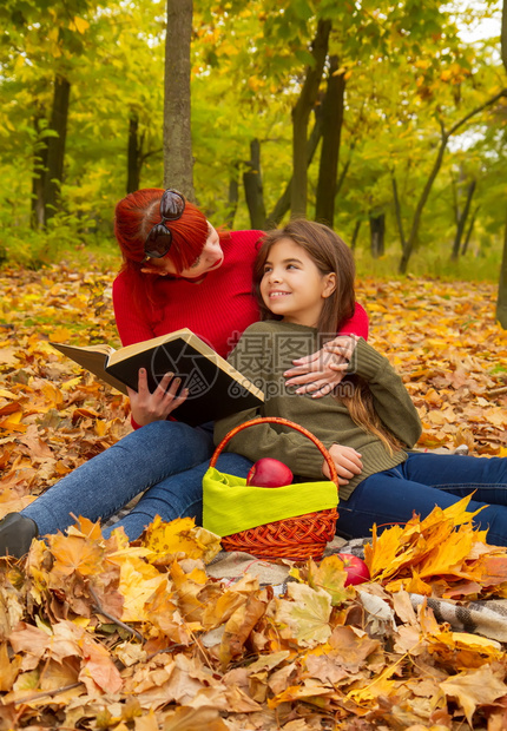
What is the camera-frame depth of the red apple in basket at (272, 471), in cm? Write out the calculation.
Edge pixels: (247, 475), (293, 478)
True size across the view ≈ 15.2 cm
Size in the image = √((293 - 247)² + (478 - 475)²) = 46 px
Focal length ≈ 630 px
Distance = focal length · true size / size in the image = 630 · 15.2 / 46 = 208.2 cm
